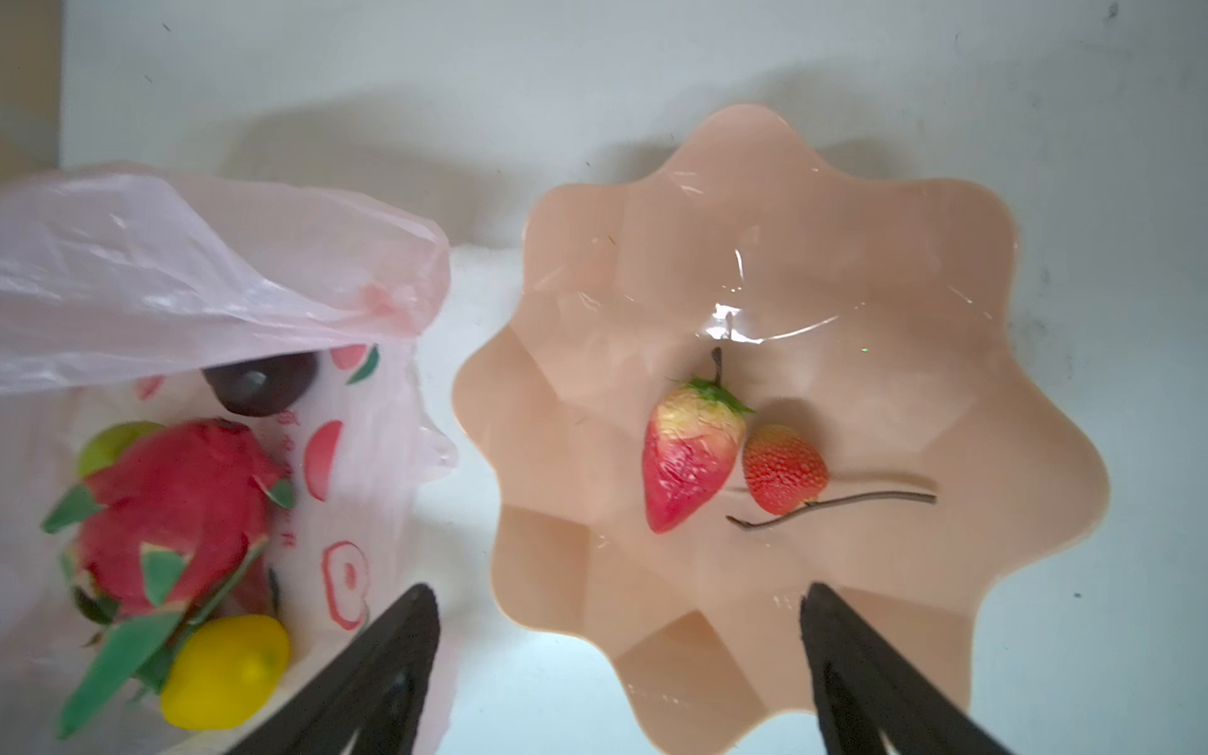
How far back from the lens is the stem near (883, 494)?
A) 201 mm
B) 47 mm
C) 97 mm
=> A
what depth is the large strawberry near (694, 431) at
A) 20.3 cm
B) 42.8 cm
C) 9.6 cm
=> A
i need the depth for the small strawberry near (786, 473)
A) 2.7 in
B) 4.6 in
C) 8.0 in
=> C
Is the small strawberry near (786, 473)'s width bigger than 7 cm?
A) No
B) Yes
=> A
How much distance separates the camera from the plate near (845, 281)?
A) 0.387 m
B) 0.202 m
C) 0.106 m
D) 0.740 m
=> B
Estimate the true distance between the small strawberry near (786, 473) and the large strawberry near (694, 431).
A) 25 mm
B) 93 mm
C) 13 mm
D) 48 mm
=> D
